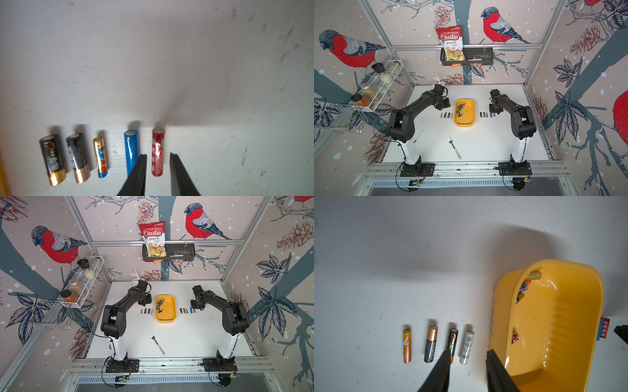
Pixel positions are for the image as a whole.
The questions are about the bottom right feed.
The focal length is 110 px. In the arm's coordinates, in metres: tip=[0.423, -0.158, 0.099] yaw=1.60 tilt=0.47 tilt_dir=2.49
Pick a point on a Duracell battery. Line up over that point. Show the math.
Duracell battery: at (431, 345)
Spot straight below the gripper: (453, 320)
Gap right in the picture: about -0.035 m
Gap up in the picture: about -0.026 m
Picture right, in the arm's axes = (cos(yaw), sin(yaw)) = (cos(1.60), sin(1.60)) = (-0.029, 1.000)
Picture up, in the arm's axes = (-sin(yaw), cos(yaw)) = (-1.000, -0.029)
Move = gap right * picture right + gap up * picture up = -0.035 * (-0.029, 1.000) + (-0.026) * (-1.000, -0.029) = (0.027, -0.034) m
Target = tip + move = (0.423, -0.158) + (0.027, -0.034) = (0.450, -0.192) m
Distance to move = sqrt(0.027^2 + (-0.034)^2) = 0.043 m
Lined up before the move (within 0.02 m)? 0.043 >= 0.02, so no
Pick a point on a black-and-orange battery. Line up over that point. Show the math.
Black-and-orange battery: at (453, 342)
Spot straight below the gripper: (453, 320)
Gap right in the picture: about -0.003 m
Gap up in the picture: about -0.026 m
Picture right, in the arm's axes = (cos(yaw), sin(yaw)) = (cos(1.60), sin(1.60)) = (-0.029, 1.000)
Picture up, in the arm's axes = (-sin(yaw), cos(yaw)) = (-1.000, -0.029)
Move = gap right * picture right + gap up * picture up = -0.003 * (-0.029, 1.000) + (-0.026) * (-1.000, -0.029) = (0.026, -0.002) m
Target = tip + move = (0.423, -0.158) + (0.026, -0.002) = (0.449, -0.160) m
Distance to move = sqrt(0.026^2 + (-0.002)^2) = 0.026 m
Lined up before the move (within 0.02 m)? 0.026 >= 0.02, so no
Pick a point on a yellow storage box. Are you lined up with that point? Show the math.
Yellow storage box: at (579, 315)
Spot straight below the gripper: (453, 320)
Gap right in the picture: about 0.210 m
Gap up in the picture: about 0.002 m
Picture right, in the arm's axes = (cos(yaw), sin(yaw)) = (cos(1.60), sin(1.60)) = (-0.029, 1.000)
Picture up, in the arm's axes = (-sin(yaw), cos(yaw)) = (-1.000, -0.029)
Move = gap right * picture right + gap up * picture up = 0.210 * (-0.029, 1.000) + 0.002 * (-1.000, -0.029) = (-0.008, 0.210) m
Target = tip + move = (0.423, -0.158) + (-0.008, 0.210) = (0.415, 0.052) m
Distance to move = sqrt((-0.008)^2 + 0.210^2) = 0.210 m
Lined up (within 0.02 m)? 0.210 >= 0.02, so no
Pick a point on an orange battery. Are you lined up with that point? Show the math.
Orange battery: at (407, 345)
Spot straight below the gripper: (453, 320)
Gap right in the picture: about -0.066 m
Gap up in the picture: about -0.023 m
Picture right, in the arm's axes = (cos(yaw), sin(yaw)) = (cos(1.60), sin(1.60)) = (-0.029, 1.000)
Picture up, in the arm's axes = (-sin(yaw), cos(yaw)) = (-1.000, -0.029)
Move = gap right * picture right + gap up * picture up = -0.066 * (-0.029, 1.000) + (-0.023) * (-1.000, -0.029) = (0.025, -0.065) m
Target = tip + move = (0.423, -0.158) + (0.025, -0.065) = (0.448, -0.223) m
Distance to move = sqrt(0.025^2 + (-0.065)^2) = 0.070 m
Lined up (within 0.02 m)? 0.070 >= 0.02, so no
